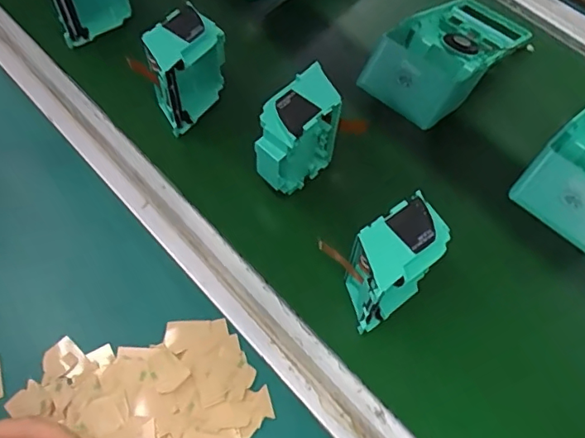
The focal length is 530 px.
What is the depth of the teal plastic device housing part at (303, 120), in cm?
40.5
